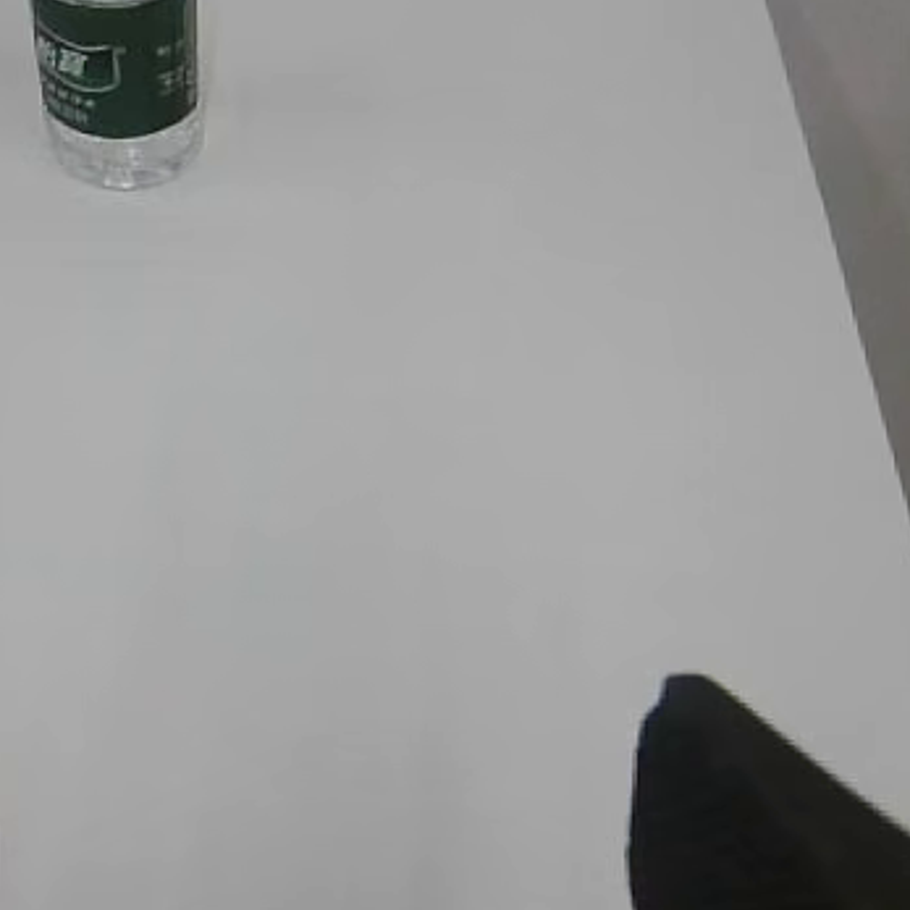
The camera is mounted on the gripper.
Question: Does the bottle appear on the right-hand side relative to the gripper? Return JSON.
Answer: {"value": false}

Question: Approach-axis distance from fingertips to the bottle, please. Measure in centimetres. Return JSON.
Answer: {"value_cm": 35.2}

